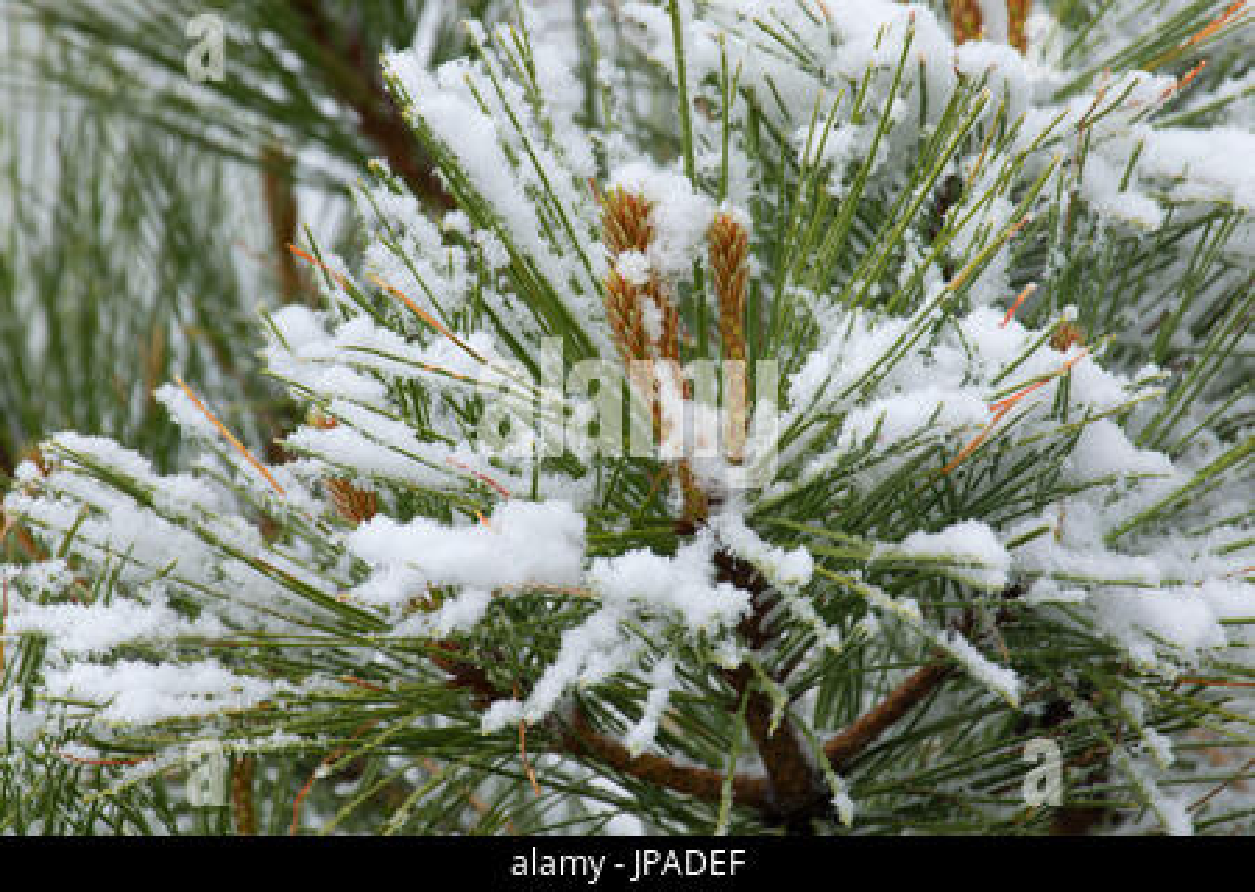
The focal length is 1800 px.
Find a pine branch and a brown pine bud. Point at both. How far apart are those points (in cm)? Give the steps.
Pine branch: pixel (885, 714), depth ~ 42.0 cm
Brown pine bud: pixel (344, 486), depth ~ 39.4 cm
Difference in the image plane ~ 13.4 cm
Depth difference = 42.0 - 39.4 = 2.6 cm
Distance = sqrt(difference in the image plane**2 + depth difference**2) = sqrt(13.4**2 + 2.6**2) = 13.6 cm
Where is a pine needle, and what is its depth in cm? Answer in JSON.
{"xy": [232, 439], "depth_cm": 38.2}
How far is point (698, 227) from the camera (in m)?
0.35
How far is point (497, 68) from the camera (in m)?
0.38
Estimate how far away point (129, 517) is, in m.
0.40
